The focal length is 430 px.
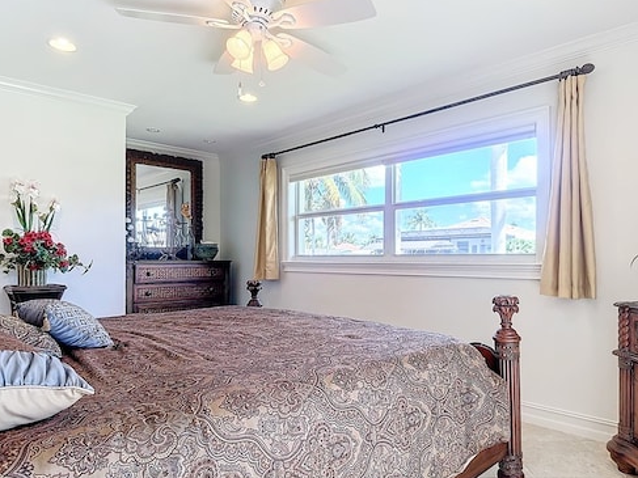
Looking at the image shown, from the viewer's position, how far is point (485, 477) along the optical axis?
213cm

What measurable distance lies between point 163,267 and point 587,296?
406 centimetres

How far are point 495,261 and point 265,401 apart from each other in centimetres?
244

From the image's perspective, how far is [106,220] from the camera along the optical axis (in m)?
3.99

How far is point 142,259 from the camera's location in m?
5.19

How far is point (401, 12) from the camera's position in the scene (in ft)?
7.72

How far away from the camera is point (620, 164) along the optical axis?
99.3 inches

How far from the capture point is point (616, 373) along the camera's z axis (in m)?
2.49

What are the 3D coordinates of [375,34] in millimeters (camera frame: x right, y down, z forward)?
(346, -1239, 2609)

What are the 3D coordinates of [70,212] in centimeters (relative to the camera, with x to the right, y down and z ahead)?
(-210, -22, 379)

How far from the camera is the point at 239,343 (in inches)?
72.4

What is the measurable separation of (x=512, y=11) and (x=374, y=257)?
7.63 feet

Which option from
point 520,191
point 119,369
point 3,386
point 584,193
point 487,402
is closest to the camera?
point 3,386

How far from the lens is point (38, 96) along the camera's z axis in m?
3.65

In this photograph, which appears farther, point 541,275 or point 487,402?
point 541,275

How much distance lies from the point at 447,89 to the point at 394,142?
0.64 m

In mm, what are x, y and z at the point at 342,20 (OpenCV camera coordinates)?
(116, -1036, 2048)

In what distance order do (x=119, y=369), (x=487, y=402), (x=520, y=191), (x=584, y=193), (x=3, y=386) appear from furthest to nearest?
(x=520, y=191)
(x=584, y=193)
(x=487, y=402)
(x=119, y=369)
(x=3, y=386)

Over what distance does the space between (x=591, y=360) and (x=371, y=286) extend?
6.19 feet

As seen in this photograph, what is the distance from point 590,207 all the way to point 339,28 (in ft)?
6.11

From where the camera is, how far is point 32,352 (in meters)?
1.02

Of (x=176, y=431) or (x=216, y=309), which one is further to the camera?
(x=216, y=309)

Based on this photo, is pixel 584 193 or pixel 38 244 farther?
pixel 38 244
